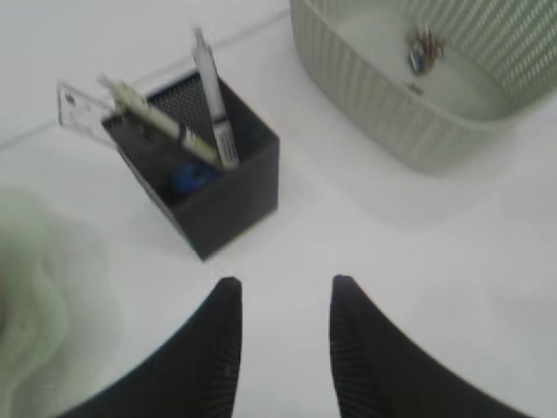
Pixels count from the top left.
### sideways + vertical offset from gripper axis to the cream pen seen at [204, 57]
Answer in metres. Leave out the unit. Use signs: + is left and up.
+0.043, +0.059

### Determine if the end effector, advanced 0.2 m along its pointing direction, would still be short of the cream pen seen at [204, 57]. (yes/no)
no

